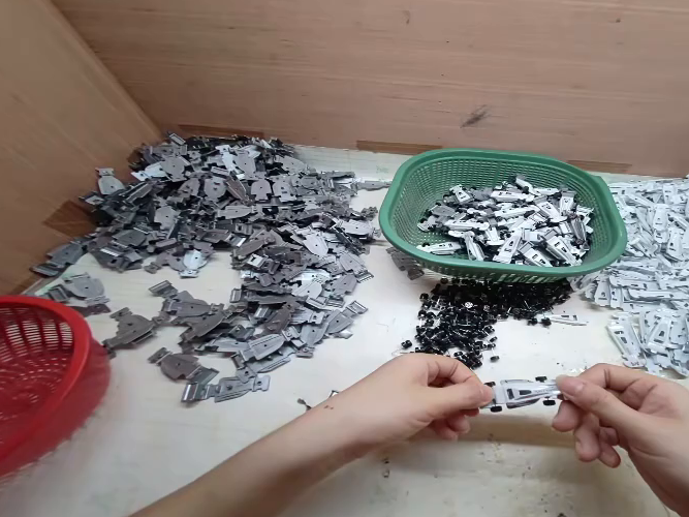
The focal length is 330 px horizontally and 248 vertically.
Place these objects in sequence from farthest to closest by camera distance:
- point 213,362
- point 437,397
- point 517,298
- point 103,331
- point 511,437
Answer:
point 103,331
point 213,362
point 517,298
point 511,437
point 437,397

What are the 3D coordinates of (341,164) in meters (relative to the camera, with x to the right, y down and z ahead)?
(-0.002, -0.192, 0.525)

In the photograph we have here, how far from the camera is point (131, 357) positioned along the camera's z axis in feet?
1.269

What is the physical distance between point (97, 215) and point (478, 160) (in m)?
0.497

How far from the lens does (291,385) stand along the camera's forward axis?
32.6 cm

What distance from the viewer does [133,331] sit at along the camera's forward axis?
0.397 m

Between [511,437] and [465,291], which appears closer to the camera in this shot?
[511,437]

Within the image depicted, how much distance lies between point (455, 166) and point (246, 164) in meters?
0.282

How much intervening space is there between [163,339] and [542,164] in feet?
1.726

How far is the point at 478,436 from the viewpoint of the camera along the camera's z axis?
0.840ft

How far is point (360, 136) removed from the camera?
47.3cm

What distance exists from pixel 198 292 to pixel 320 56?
0.371 m

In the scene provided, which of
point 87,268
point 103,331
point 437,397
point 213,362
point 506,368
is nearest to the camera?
point 437,397

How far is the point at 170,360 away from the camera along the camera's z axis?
1.207 feet

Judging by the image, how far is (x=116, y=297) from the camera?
1.463ft

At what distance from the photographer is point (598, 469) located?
214mm

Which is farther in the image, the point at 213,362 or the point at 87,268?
the point at 87,268

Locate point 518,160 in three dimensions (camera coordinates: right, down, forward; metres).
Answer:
(0.242, -0.187, 0.418)

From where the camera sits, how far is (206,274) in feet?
1.467

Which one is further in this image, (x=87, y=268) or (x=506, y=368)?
(x=87, y=268)

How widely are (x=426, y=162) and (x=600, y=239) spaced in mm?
259

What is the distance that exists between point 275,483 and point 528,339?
24.9cm

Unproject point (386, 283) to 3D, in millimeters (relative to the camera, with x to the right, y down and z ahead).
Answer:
(49, 38, 383)
